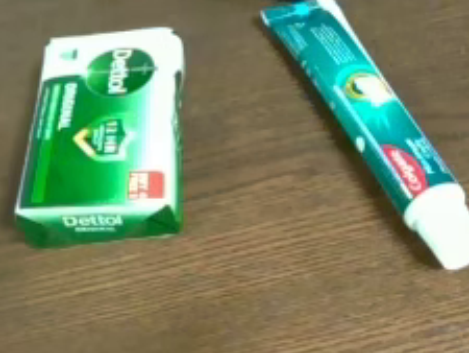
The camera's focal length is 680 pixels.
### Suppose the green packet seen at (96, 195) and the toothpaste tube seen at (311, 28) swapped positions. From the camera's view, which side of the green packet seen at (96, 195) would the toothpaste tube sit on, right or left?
Left.

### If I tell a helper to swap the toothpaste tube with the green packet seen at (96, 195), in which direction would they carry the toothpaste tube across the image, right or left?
Left.

